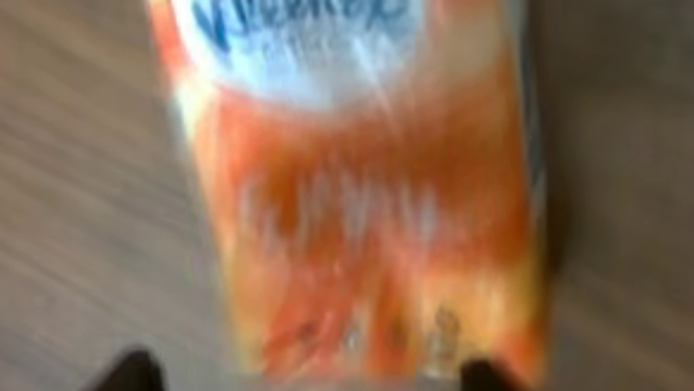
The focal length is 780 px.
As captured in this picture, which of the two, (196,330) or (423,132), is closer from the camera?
(423,132)

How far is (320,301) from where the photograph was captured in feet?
0.396

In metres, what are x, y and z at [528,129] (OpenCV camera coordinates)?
(0.027, -0.010, 0.114)

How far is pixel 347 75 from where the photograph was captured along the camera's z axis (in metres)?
0.106

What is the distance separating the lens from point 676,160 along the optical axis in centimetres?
13.2

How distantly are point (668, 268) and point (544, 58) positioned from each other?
1.71 inches

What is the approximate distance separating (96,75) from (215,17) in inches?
2.03

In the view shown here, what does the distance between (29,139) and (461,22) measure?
0.316 feet

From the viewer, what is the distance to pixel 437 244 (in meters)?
0.116

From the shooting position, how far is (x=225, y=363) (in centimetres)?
16.5

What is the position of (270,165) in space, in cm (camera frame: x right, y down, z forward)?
(-1.1, -0.4, 11.2)

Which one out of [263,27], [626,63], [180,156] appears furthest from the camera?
[180,156]

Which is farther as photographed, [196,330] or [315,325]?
[196,330]

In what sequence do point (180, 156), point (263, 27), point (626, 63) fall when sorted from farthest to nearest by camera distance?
point (180, 156), point (626, 63), point (263, 27)

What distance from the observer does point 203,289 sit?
6.29 inches

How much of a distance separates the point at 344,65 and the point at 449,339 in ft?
0.152

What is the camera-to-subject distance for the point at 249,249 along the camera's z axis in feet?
0.389

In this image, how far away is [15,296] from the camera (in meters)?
0.170

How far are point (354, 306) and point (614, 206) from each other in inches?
1.99

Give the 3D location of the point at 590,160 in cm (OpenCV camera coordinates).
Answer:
(4.2, -0.6, 13.5)

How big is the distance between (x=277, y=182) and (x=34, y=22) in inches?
2.66

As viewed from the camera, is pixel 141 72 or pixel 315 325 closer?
pixel 315 325

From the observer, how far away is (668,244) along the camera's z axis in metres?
0.137
